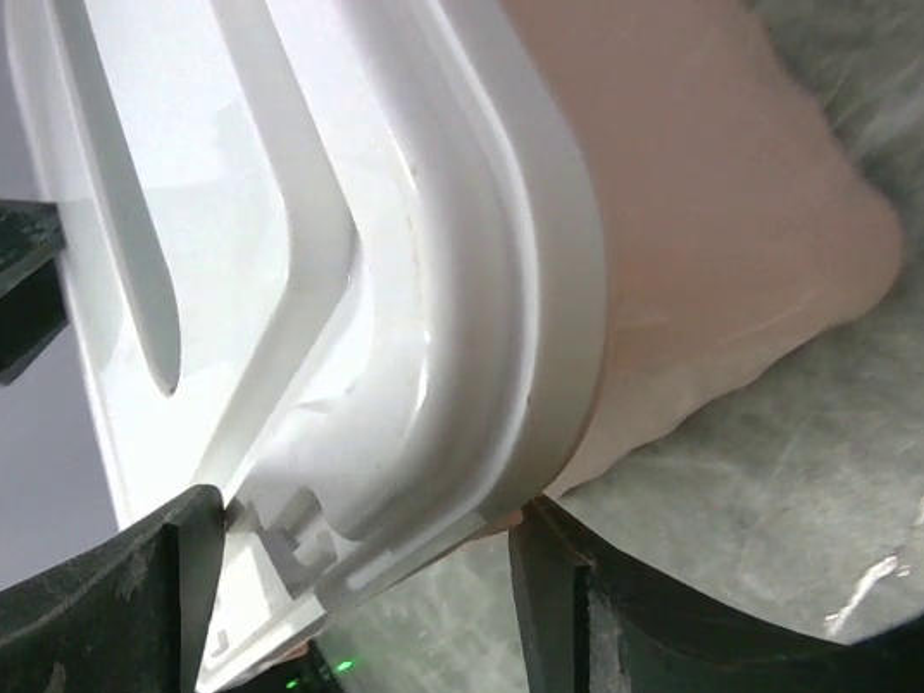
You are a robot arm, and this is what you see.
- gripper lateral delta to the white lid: Left 0.2cm.
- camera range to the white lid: 9.5cm.
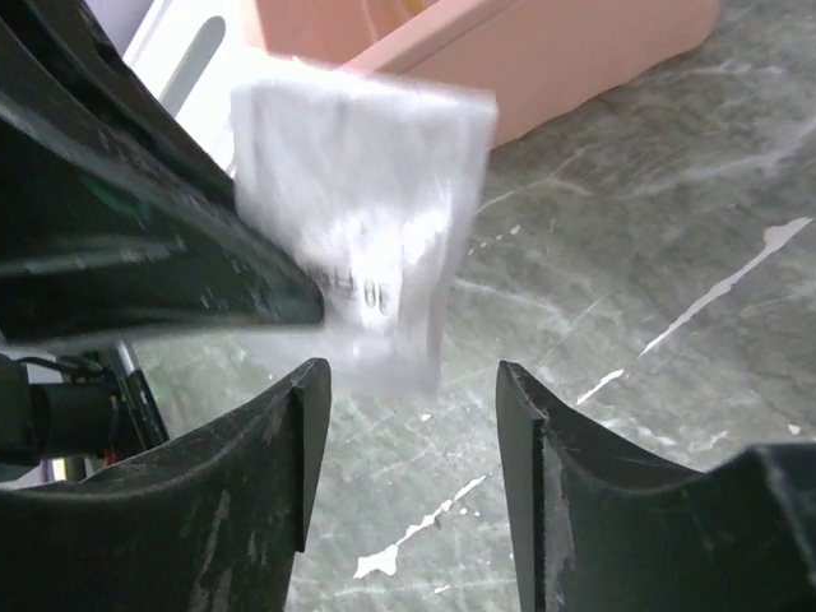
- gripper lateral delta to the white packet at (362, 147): Left 1.0cm.
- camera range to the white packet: 12.4cm.
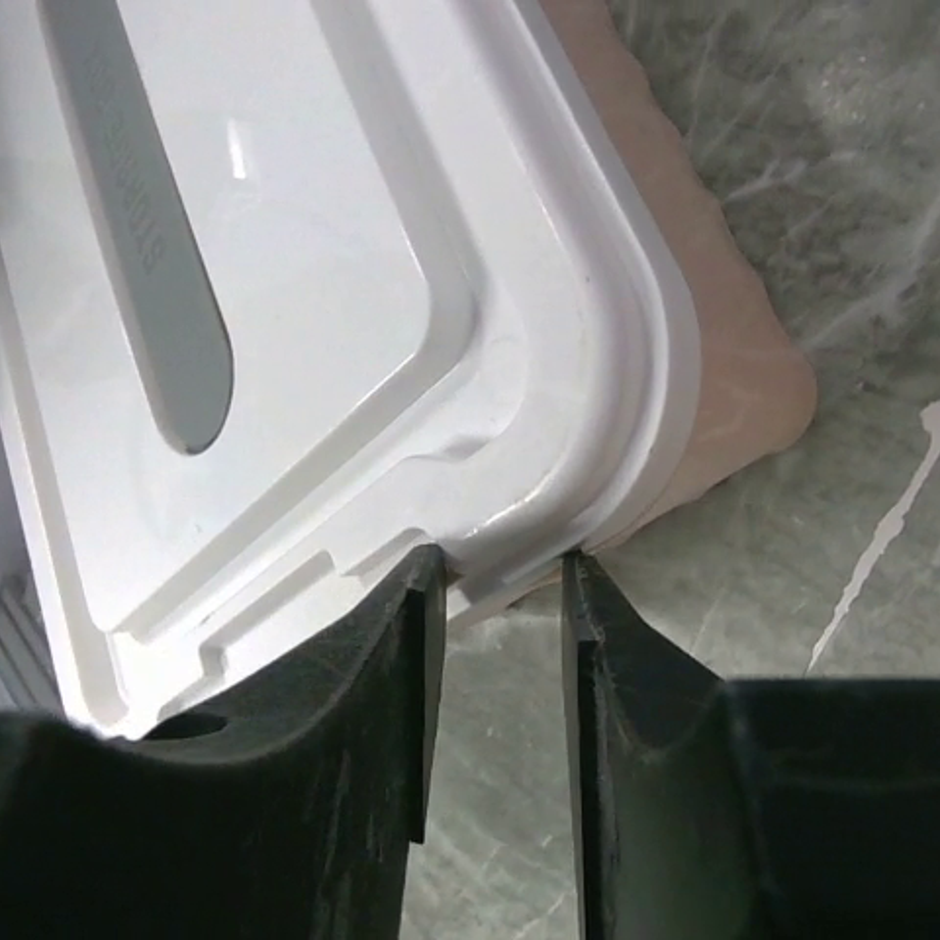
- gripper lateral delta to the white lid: Left 3.1cm.
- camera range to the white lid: 15.9cm.
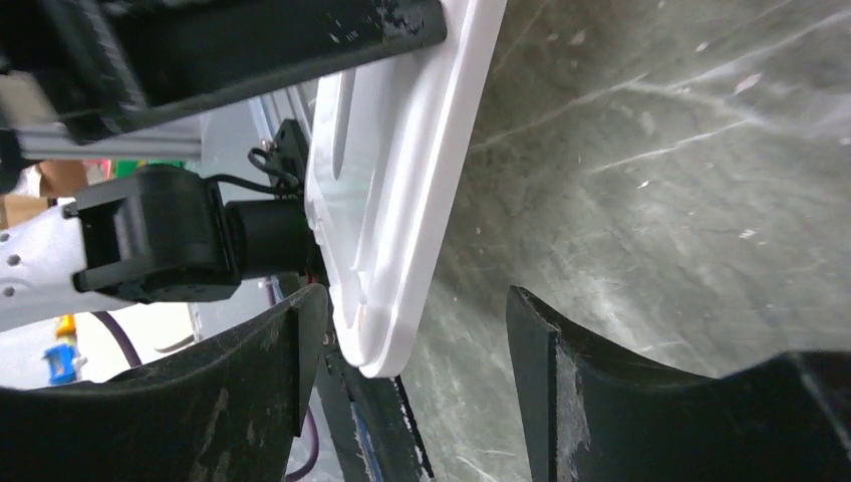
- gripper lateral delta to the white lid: Left 0.7cm.
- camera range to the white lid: 15.5cm.
